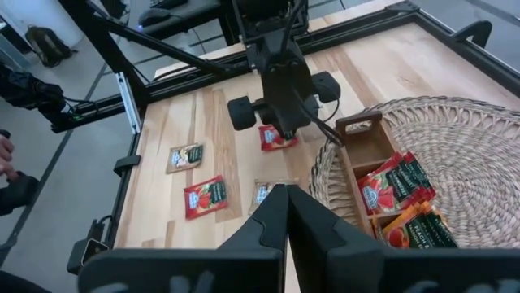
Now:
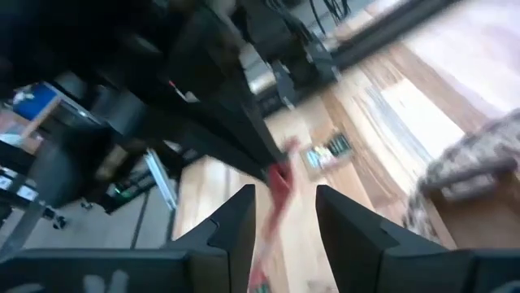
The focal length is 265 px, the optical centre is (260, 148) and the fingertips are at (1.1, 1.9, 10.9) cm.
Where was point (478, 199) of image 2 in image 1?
[360, 135]
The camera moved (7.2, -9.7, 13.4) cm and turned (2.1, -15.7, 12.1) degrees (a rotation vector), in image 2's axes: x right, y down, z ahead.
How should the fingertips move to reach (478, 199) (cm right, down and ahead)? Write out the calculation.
Same point in image 1: (360, 135)
Lens distortion: small
Corrected for the turn = (360, 135) rotated by (-2.1, 15.7, -12.1) degrees = (449, 111)
Shift in y = 111 - 199 = -88 px
Pixels from centre = 111 - 148 = -37 px
Depth = (focal length * move down - pixels from centre * move ahead) / shift = (265 * (-9.7) - (-37) * 13.4) / (-88) = (-2570.5 - (-495.8)) / (-88) = -2074.7 / (-88) = 23.6 cm
Right of the camera ~ 19.7 cm
Down from the camera ~ 4.6 cm
Offset = (right, down, depth) - fingertips = (19.7, 4.6, 23.6) - (1.1, 1.9, 10.9) = (18.6, 2.7, 12.7) cm
Between the fingers? no
